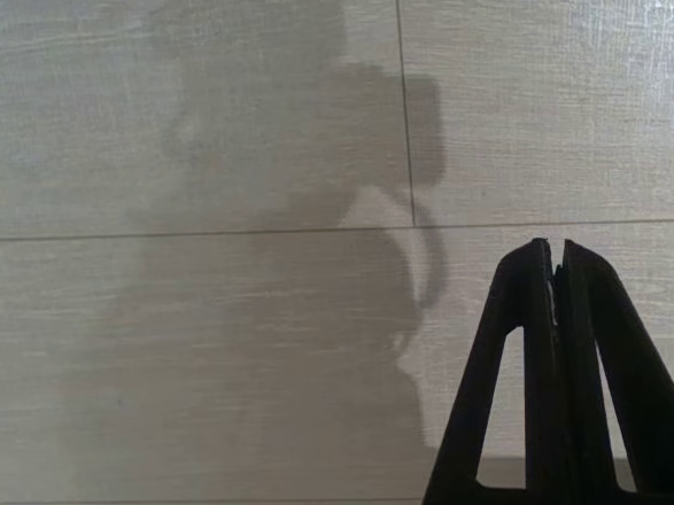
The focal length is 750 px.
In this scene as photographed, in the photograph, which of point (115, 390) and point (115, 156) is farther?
point (115, 390)

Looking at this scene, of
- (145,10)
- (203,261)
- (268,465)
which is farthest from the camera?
(268,465)

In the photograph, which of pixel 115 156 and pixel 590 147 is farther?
pixel 115 156

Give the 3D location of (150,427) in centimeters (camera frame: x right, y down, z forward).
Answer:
(-12.2, 11.9, 53.3)

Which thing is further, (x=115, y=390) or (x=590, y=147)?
(x=115, y=390)

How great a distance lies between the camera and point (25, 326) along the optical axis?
0.527 metres

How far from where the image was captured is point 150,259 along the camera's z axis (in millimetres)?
490

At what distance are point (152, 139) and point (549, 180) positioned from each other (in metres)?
0.230

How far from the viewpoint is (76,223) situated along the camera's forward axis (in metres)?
0.493

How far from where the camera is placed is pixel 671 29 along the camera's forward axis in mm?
379

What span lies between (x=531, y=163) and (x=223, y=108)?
17.7 centimetres

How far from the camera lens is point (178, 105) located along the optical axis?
0.454m

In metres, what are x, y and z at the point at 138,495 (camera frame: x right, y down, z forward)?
(-0.137, 0.172, 0.555)

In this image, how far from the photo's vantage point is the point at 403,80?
0.421 meters

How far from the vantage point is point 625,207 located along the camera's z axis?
414 millimetres

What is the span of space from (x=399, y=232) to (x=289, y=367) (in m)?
0.119

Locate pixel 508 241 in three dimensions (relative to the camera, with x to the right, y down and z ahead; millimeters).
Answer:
(102, -7, 436)

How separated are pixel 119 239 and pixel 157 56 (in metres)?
0.114

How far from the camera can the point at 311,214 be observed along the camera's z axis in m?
0.458

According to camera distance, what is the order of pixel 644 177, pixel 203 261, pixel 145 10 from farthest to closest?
1. pixel 203 261
2. pixel 145 10
3. pixel 644 177

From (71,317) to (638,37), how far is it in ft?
1.266

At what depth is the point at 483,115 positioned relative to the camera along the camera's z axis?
41.6 centimetres

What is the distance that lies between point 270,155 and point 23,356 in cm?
22.3
